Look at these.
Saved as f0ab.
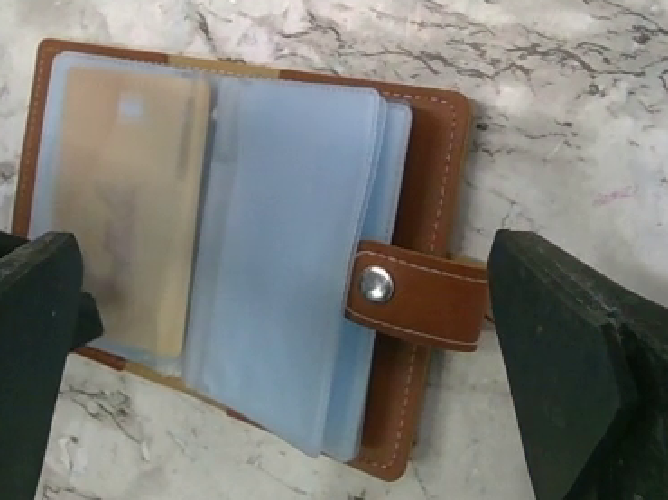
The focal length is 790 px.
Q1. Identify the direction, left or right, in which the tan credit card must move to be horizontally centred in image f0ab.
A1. right

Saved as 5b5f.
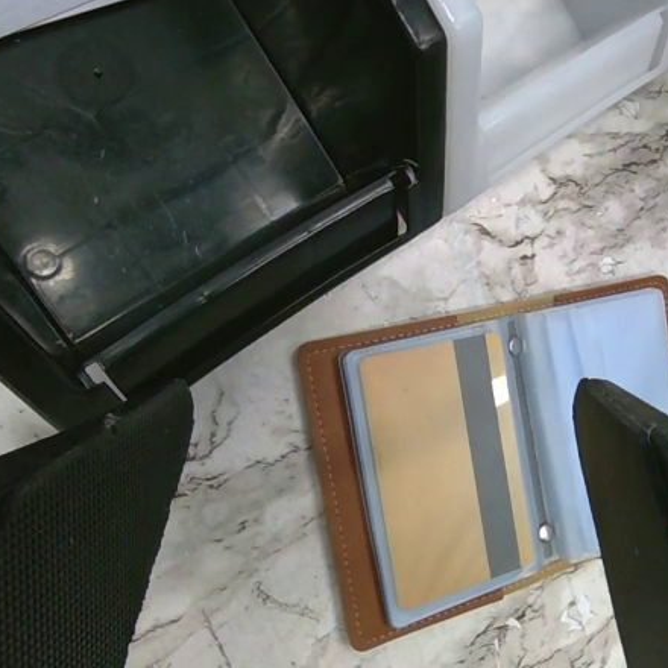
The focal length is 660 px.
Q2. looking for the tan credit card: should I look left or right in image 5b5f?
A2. right

